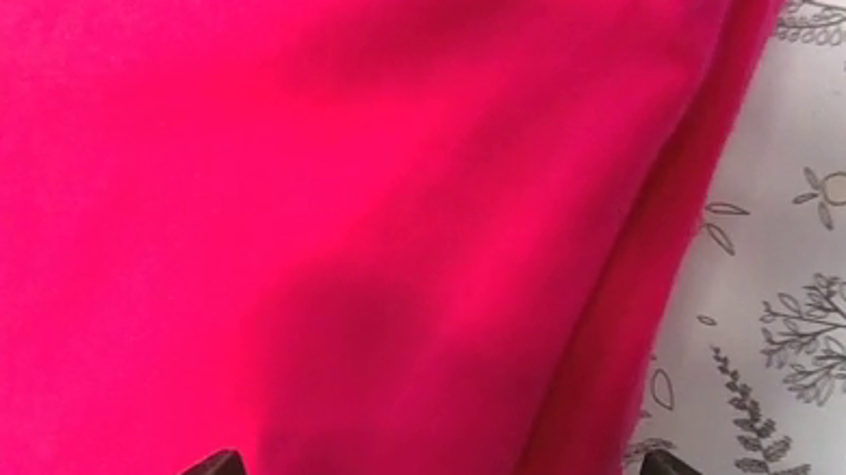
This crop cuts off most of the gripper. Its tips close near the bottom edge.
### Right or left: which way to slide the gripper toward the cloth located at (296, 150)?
left

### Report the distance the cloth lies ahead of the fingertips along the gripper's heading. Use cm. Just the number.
5.3

